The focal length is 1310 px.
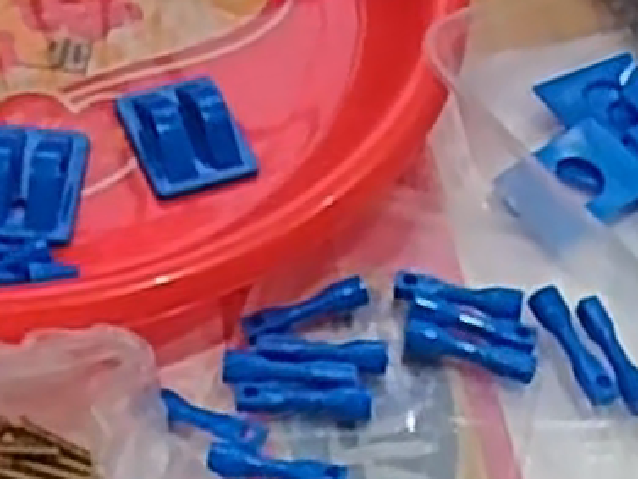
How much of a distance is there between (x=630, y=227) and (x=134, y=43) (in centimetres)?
17.4

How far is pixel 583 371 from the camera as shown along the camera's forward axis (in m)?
0.372

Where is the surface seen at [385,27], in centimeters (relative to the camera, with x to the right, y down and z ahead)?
(2.2, -7.0, 44.3)

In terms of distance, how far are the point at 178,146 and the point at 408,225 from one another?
7.6cm

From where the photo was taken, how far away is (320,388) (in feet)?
1.180

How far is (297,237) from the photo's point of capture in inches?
15.76

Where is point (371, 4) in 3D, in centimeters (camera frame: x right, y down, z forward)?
(1.8, -8.0, 45.6)

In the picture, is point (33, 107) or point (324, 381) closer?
point (324, 381)

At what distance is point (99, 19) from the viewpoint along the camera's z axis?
453mm

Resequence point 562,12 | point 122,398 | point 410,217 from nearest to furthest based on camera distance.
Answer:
point 122,398
point 410,217
point 562,12

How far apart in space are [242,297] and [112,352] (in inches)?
2.38

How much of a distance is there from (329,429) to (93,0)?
0.186m

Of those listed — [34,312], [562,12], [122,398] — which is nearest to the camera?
[122,398]

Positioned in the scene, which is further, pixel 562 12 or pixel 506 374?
pixel 562 12

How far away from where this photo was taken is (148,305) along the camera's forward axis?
0.386 metres

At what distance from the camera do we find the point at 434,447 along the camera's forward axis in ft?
1.190

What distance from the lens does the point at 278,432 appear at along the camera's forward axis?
14.16 inches

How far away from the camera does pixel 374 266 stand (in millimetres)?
403

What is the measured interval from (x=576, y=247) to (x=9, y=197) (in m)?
0.173

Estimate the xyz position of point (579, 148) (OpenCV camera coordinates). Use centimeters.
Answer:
(8.2, -2.9, 42.6)

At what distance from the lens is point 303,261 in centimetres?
39.6

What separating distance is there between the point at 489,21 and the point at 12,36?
6.56 inches

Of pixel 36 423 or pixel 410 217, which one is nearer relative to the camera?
pixel 36 423
